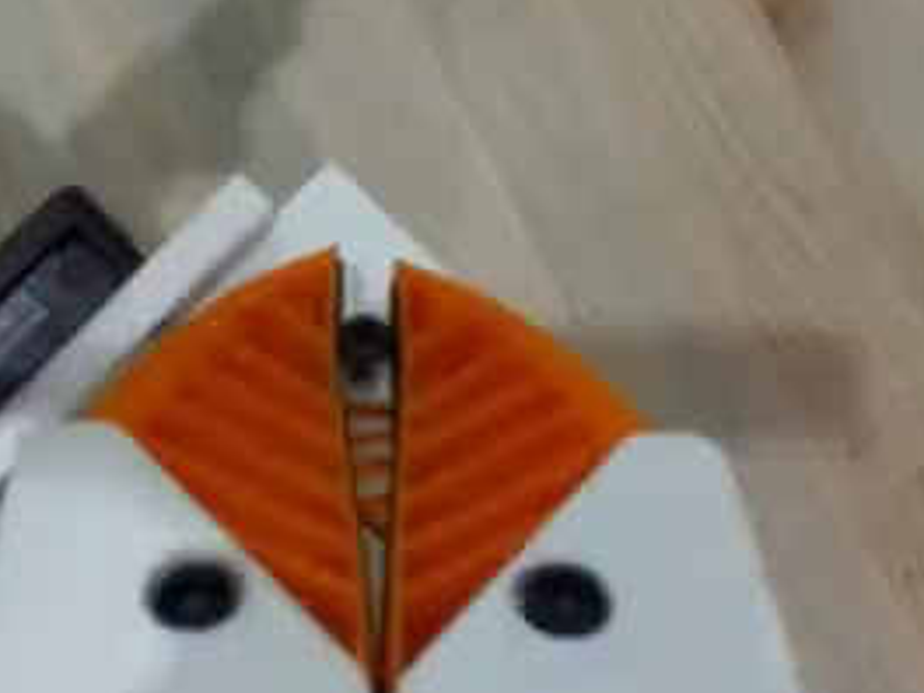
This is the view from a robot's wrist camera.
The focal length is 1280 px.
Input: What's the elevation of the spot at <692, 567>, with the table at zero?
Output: around 284 millimeters
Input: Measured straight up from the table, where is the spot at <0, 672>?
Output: around 295 millimeters
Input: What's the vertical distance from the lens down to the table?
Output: around 382 millimeters
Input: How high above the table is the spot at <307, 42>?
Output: around 0 millimeters
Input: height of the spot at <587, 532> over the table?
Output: around 281 millimeters
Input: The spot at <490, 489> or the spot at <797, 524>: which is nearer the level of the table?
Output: the spot at <797, 524>
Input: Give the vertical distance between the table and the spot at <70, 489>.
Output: around 280 millimeters
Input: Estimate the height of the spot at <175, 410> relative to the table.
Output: around 267 millimeters
